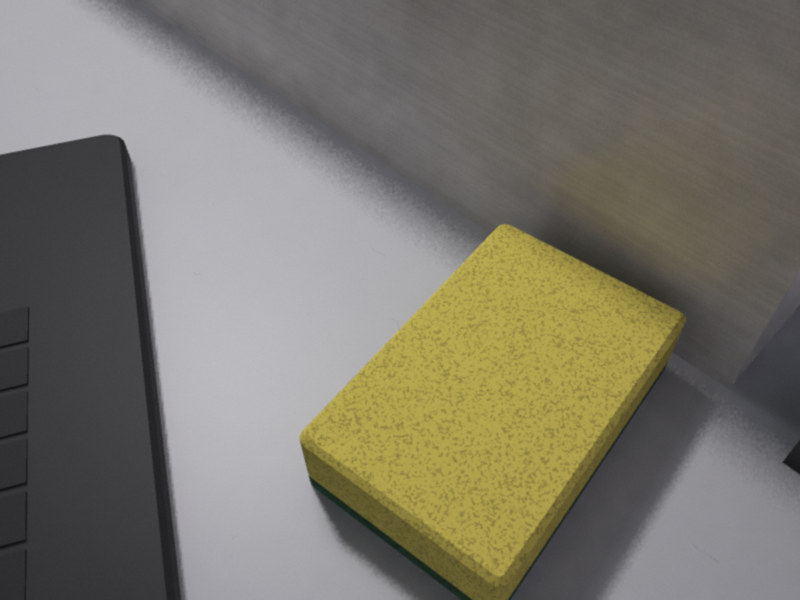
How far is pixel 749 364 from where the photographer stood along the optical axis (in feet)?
0.901

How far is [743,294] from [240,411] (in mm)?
170

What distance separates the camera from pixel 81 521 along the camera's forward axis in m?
0.230

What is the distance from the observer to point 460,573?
20.9 cm

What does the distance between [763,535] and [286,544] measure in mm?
147

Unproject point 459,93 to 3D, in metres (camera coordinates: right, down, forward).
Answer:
(0.022, -0.076, 0.281)

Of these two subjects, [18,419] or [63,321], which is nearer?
[18,419]

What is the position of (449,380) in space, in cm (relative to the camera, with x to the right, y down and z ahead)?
(1.5, 2.5, 23.7)

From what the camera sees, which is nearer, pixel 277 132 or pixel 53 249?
pixel 53 249

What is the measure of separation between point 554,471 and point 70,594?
0.464 ft

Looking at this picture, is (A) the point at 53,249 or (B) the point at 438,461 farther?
(A) the point at 53,249

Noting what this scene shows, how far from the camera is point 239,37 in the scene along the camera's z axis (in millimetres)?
376

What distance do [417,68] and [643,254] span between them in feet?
0.359

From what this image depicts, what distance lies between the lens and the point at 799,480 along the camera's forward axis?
0.810 feet

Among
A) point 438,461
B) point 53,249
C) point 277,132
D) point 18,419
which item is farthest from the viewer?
point 277,132

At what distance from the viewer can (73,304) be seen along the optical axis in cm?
28.3

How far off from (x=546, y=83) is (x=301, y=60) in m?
0.141

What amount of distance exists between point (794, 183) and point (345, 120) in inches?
7.93

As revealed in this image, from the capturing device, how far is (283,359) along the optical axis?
28.0 cm

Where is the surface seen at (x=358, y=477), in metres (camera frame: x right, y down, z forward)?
(-0.012, 0.050, 0.217)

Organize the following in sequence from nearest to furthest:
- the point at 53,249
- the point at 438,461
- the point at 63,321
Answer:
the point at 438,461 < the point at 63,321 < the point at 53,249

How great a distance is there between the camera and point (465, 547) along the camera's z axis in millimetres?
204

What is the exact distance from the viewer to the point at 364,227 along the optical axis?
322mm
